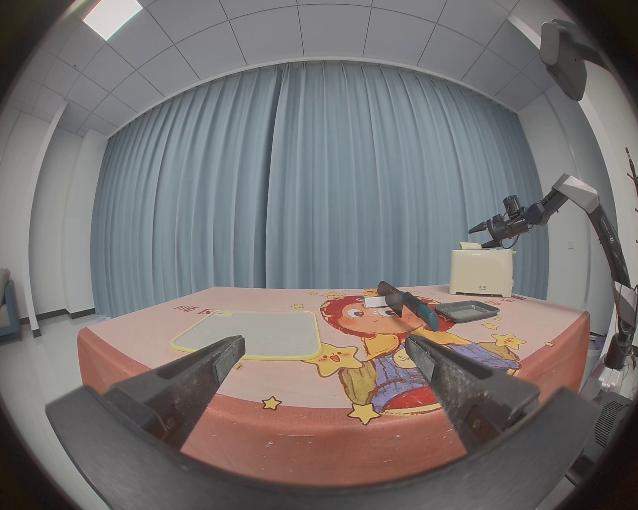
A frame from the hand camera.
How far is point <418, 277> from where the picture was taken? (in centimeters) Roughly is fine. 114
What's the camera's distance to point <258, 240>? (in centimeters) Roughly is fine. 116
depth of point <253, 283>
(in centimeters) Roughly is fine. 115
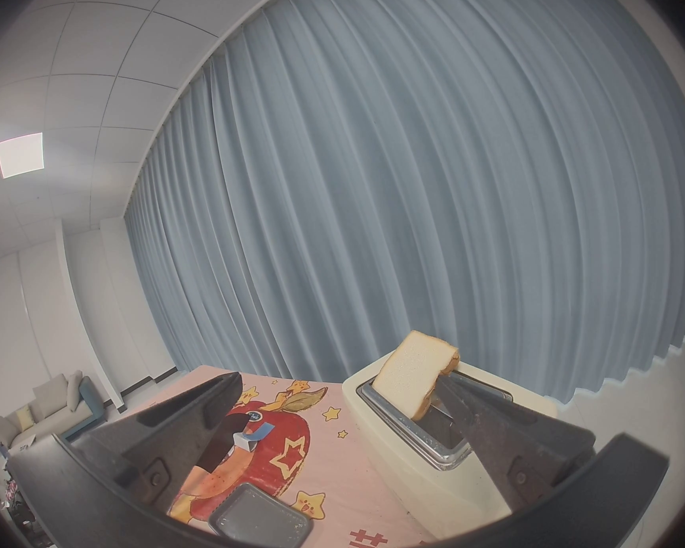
How far is point <453, 364> from where the picture was taken? (in centimeters) Roughly is fine. 18
What's the camera's distance to point <229, 395>? (in centimeters) Roughly is fine. 8
depth of point <320, 338>
(in centimeters) Roughly is fine. 114
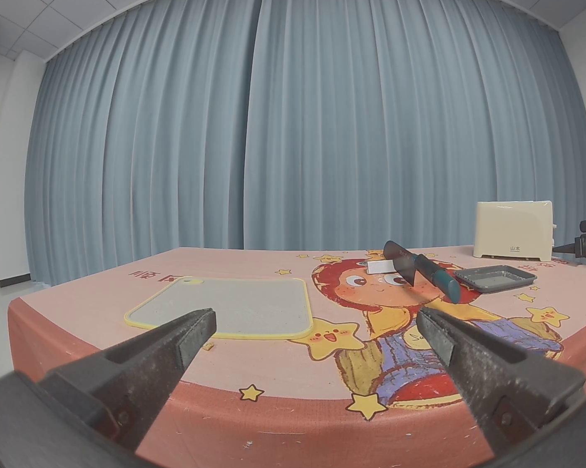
How far is point <446, 156> from where the picture was taken? (in centimeters) Roughly is fine. 103
What's the camera's distance to point <257, 136>? (in centimeters) Roughly is fine. 112
depth of point <335, 109>
(in centimeters) Roughly is fine. 107
